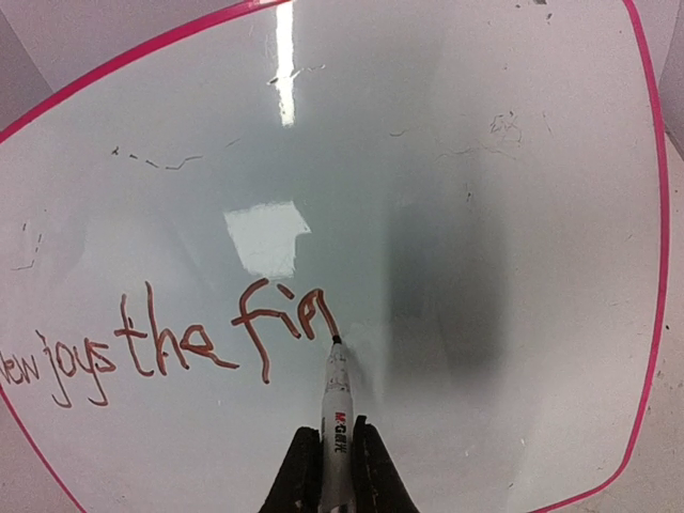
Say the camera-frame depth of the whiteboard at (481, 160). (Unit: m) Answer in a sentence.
The distance from the camera to the whiteboard at (481, 160) is 0.121 metres.
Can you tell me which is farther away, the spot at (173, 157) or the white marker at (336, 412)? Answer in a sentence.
Comparing the spot at (173, 157) with the white marker at (336, 412), the object at greater depth is the spot at (173, 157).
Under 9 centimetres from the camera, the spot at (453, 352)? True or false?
False.
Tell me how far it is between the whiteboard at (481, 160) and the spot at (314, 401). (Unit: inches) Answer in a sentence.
Measured in 3D, the distance from the whiteboard at (481, 160) to the spot at (314, 401) is 4.7 inches.
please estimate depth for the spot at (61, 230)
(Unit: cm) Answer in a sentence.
Along the camera's viewing axis, the spot at (61, 230) is 13.4 centimetres out.
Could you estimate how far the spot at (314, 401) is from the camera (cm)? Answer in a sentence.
The estimated depth of the spot at (314, 401) from the camera is 15.2 centimetres.
